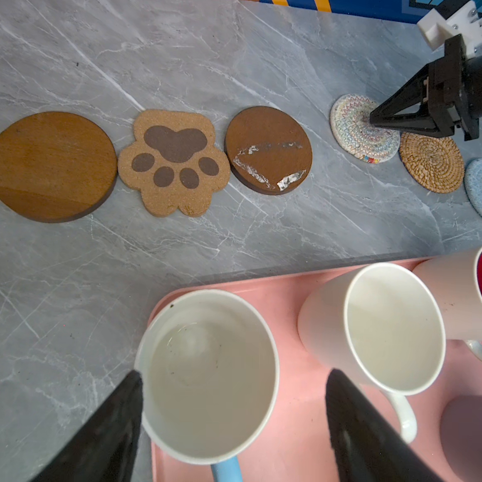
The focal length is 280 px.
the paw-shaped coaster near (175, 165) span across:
11.6 centimeters
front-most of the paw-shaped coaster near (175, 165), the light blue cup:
the light blue cup
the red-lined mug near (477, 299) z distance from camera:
24.8 centimeters
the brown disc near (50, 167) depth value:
26.8 centimeters
